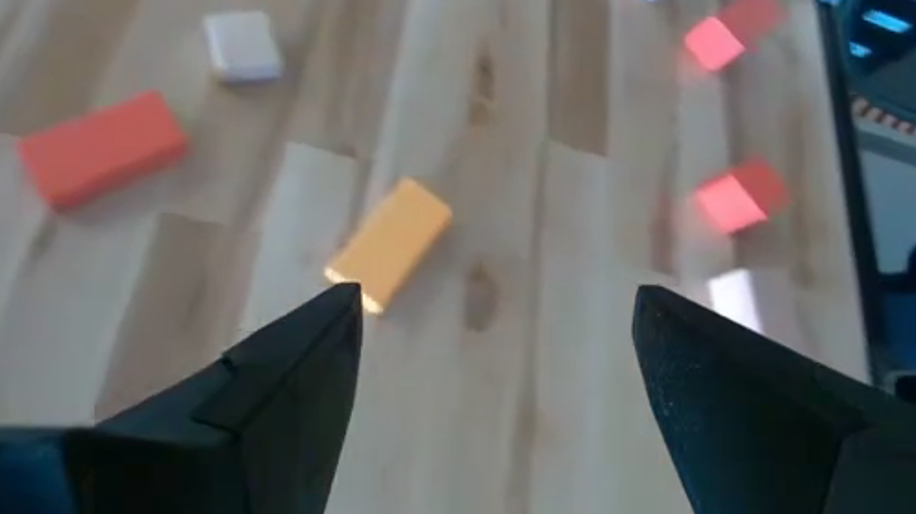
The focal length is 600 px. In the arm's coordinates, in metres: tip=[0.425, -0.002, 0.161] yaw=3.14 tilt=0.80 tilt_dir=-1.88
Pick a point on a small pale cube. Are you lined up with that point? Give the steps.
Small pale cube: at (243, 47)
Where the gripper would land if it went straight down: (361, 404)
Gap right in the image: about -0.069 m
Gap up in the image: about 0.161 m
Image right, in the arm's axes = (cos(yaw), sin(yaw)) = (cos(3.14), sin(3.14)) = (-1.000, 0.002)
Image up, in the arm's axes = (-sin(yaw), cos(yaw)) = (-0.002, -1.000)
Move = gap right * image right + gap up * image up = -0.069 * (-1.000, 0.002) + 0.161 * (-0.002, -1.000) = (0.069, -0.161) m
Goal = tip + move = (0.425, -0.002) + (0.069, -0.161) = (0.494, -0.163) m
Length of the move = sqrt(0.069^2 + (-0.161)^2) = 0.175 m
Lined up (within 0.02 m)? 0.175 >= 0.02, so no
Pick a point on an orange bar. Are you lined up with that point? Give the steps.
Orange bar: at (391, 239)
Where the gripper would land if it went straight down: (361, 404)
Gap right in the image: about 0.007 m
Gap up in the image: about 0.071 m
Image right, in the arm's axes = (cos(yaw), sin(yaw)) = (cos(3.14), sin(3.14)) = (-1.000, 0.002)
Image up, in the arm's axes = (-sin(yaw), cos(yaw)) = (-0.002, -1.000)
Move = gap right * image right + gap up * image up = 0.007 * (-1.000, 0.002) + 0.071 * (-0.002, -1.000) = (-0.007, -0.071) m
Goal = tip + move = (0.425, -0.002) + (-0.007, -0.071) = (0.418, -0.073) m
Length of the move = sqrt((-0.007)^2 + (-0.071)^2) = 0.071 m
Lined up (within 0.02 m)? 0.071 >= 0.02, so no
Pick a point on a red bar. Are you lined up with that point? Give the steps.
Red bar: at (100, 150)
Where the gripper would land if it went straight down: (361, 404)
Gap right in the image: about -0.118 m
Gap up in the image: about 0.097 m
Image right, in the arm's axes = (cos(yaw), sin(yaw)) = (cos(3.14), sin(3.14)) = (-1.000, 0.002)
Image up, in the arm's axes = (-sin(yaw), cos(yaw)) = (-0.002, -1.000)
Move = gap right * image right + gap up * image up = -0.118 * (-1.000, 0.002) + 0.097 * (-0.002, -1.000) = (0.118, -0.097) m
Goal = tip + move = (0.425, -0.002) + (0.118, -0.097) = (0.543, -0.099) m
Length of the move = sqrt(0.118^2 + (-0.097)^2) = 0.153 m
Lined up (within 0.02 m)? 0.153 >= 0.02, so no
